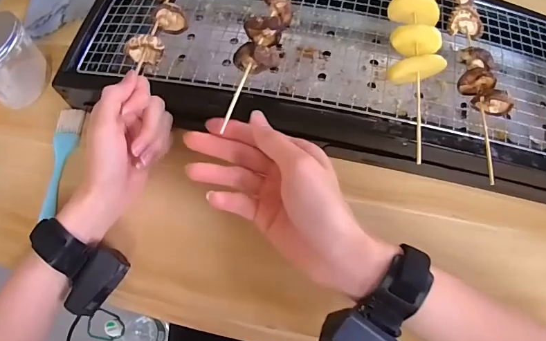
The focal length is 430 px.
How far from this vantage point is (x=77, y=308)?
343mm

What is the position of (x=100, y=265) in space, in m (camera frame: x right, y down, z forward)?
(-0.153, 0.082, 0.348)

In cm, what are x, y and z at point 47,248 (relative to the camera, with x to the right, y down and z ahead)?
(-19.9, 6.6, 33.4)

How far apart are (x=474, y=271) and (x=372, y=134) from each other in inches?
6.25

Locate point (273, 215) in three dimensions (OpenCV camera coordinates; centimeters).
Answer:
(0.0, 3.6, 33.8)

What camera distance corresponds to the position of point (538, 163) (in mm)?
333

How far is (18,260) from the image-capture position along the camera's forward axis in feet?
1.241

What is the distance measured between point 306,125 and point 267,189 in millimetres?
78

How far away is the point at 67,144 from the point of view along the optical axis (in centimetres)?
43.4

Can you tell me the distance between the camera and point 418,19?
0.381m

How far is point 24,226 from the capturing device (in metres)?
0.396

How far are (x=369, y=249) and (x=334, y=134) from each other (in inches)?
4.97

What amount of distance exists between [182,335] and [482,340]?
40.4 centimetres

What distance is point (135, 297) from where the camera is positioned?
0.369 meters

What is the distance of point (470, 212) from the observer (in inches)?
15.13

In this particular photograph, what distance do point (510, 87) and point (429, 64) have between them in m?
0.160

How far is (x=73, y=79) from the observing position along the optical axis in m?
0.406
